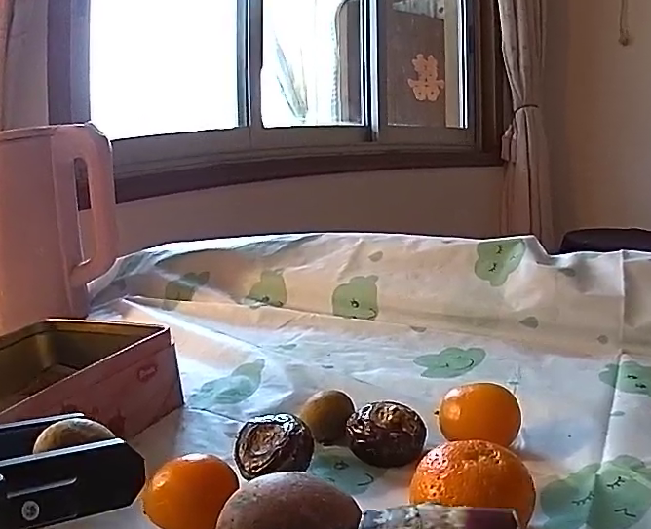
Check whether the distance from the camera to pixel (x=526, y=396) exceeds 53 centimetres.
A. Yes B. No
B
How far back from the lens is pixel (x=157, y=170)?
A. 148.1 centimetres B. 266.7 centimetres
A
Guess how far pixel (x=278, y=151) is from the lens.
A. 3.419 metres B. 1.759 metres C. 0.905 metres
B
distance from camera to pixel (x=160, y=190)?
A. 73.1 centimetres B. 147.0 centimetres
B
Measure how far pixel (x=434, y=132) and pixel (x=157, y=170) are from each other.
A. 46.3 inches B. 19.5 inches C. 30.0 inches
A
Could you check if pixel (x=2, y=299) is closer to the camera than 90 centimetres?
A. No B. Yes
B
